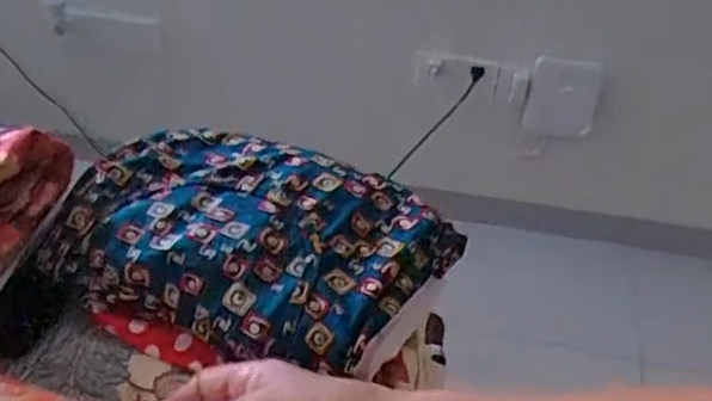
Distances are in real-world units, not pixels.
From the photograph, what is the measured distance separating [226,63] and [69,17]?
1.125 feet

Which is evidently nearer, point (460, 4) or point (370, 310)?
point (370, 310)

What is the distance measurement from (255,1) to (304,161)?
3.084ft

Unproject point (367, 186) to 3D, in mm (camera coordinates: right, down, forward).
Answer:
(8, -10, 525)

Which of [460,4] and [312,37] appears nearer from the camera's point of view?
[460,4]

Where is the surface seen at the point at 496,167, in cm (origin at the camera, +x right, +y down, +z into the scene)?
(28.7, -6.7, 146.7)

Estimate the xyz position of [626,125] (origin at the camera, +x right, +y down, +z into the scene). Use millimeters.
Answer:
(520, -143, 1375)

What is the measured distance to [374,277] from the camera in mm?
464

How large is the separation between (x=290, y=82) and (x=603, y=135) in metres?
0.693

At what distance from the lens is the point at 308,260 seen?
465 mm

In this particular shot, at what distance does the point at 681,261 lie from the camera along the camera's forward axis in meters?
1.619

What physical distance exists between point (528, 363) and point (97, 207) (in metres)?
1.234

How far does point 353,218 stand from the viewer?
495mm

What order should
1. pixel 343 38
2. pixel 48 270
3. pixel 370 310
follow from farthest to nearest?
pixel 343 38, pixel 48 270, pixel 370 310

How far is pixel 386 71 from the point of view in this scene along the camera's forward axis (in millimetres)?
1472

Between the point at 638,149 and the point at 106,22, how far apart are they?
3.730 feet

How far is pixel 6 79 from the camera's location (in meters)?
1.344

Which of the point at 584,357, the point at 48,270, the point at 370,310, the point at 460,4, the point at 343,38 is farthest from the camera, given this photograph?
the point at 584,357

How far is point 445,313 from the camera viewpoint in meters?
1.546

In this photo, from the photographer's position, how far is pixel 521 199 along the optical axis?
5.107ft

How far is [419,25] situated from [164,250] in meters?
0.863

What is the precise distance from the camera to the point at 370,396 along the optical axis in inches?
14.23

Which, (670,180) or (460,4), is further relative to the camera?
(670,180)
